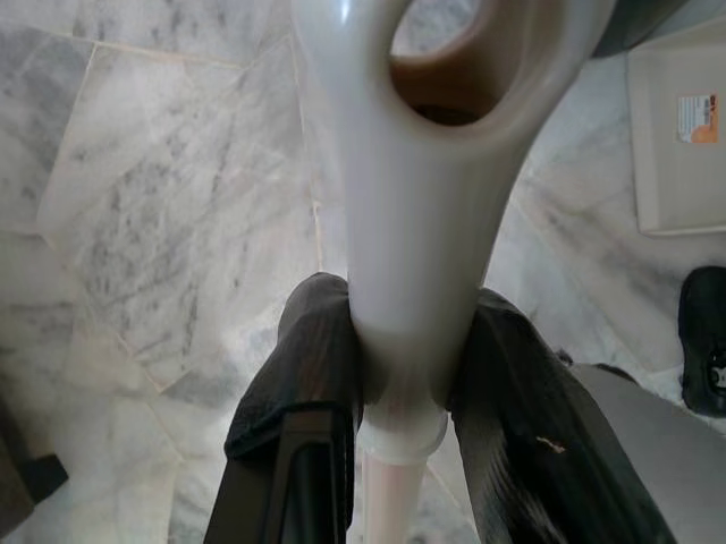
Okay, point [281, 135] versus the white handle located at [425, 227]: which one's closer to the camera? white handle located at [425, 227]
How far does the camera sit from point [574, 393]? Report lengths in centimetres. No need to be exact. 6
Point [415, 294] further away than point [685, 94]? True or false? False.
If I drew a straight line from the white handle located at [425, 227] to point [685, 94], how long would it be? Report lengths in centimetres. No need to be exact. 72
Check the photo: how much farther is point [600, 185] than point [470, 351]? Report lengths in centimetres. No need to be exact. 55
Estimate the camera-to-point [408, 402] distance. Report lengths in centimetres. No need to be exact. 9
